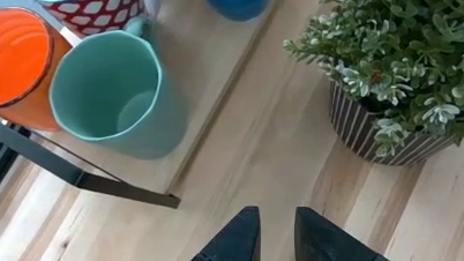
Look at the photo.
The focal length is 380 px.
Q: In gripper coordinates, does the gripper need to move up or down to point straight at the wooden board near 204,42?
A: Up.
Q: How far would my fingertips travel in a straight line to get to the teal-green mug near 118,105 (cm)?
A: 28.8 centimetres.
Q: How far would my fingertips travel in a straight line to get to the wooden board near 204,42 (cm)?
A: 31.4 centimetres.
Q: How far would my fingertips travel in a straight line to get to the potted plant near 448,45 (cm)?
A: 15.1 centimetres.
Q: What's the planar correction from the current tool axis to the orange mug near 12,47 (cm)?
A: 20.6 centimetres left; 3.7 centimetres up.
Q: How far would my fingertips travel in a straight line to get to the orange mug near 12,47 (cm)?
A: 30.5 centimetres.
